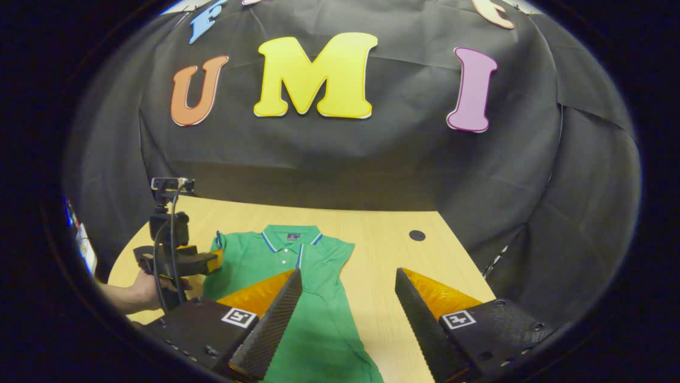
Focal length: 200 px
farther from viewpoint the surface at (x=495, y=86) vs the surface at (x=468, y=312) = The surface at (x=495, y=86).
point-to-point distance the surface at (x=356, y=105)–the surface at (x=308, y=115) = 134 mm.
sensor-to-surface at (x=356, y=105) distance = 464 mm.
